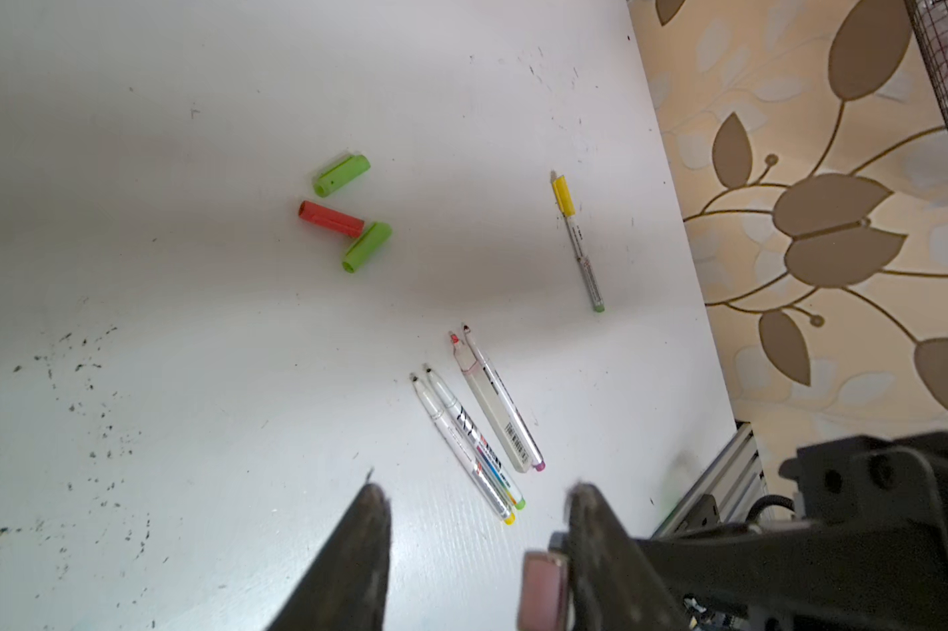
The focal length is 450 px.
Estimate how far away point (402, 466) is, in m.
0.28
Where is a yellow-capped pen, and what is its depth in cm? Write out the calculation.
Location: (559, 178)
Opposite edges: (555, 172), (598, 311)
Size in the image = √((598 - 555)² + (311 - 172)²) = 145 px
Actual size ≈ 14.1 cm
Depth = focal length · actual size / size in the image = 450 · 14.1 / 145 = 43.8 cm
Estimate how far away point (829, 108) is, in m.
0.61
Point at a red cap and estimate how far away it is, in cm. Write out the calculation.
Location: (315, 214)
Opposite edges: (299, 208), (362, 230)
Size in the image = √((362 - 299)² + (230 - 208)²) = 67 px
Actual size ≈ 4.0 cm
Depth = focal length · actual size / size in the image = 450 · 4.0 / 67 = 26.9 cm
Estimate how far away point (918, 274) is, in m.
0.55
